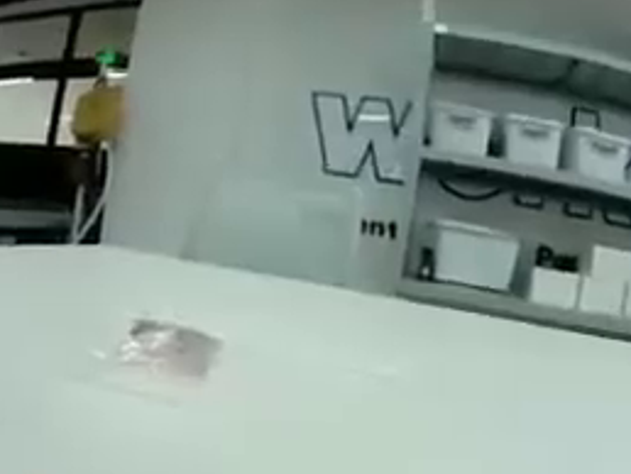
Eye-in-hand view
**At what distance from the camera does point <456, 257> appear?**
The estimated depth of point <456, 257> from the camera is 228 cm.

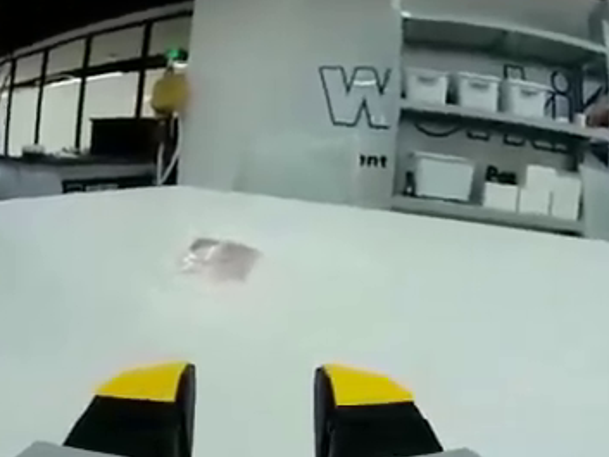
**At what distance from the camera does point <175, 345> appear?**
The estimated depth of point <175, 345> from the camera is 22 cm.

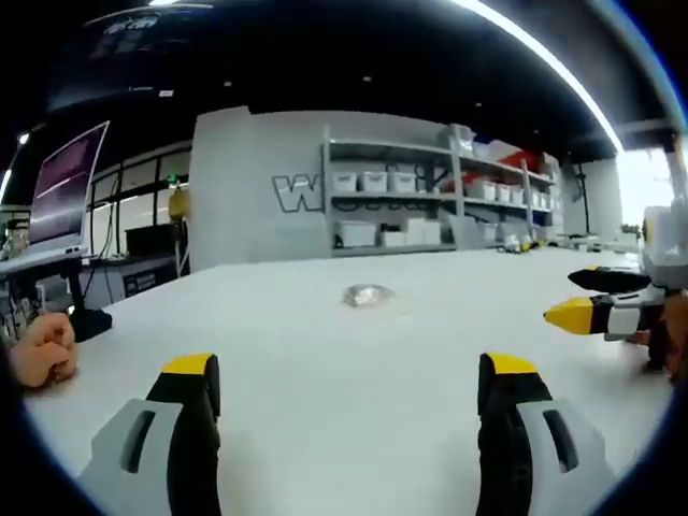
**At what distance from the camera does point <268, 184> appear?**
The estimated depth of point <268, 184> from the camera is 252 cm.

